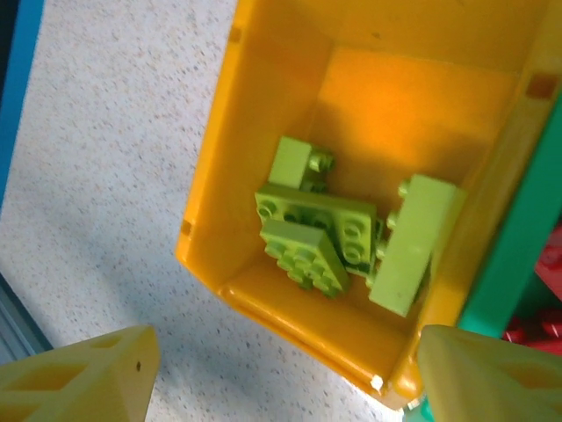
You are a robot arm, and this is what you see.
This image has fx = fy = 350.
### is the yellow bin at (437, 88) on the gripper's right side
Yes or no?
Yes

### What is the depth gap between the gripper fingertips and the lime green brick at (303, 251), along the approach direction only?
About 71 millimetres

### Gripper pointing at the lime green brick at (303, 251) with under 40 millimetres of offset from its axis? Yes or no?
Yes

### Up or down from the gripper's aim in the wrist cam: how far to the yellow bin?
Up by 53 millimetres

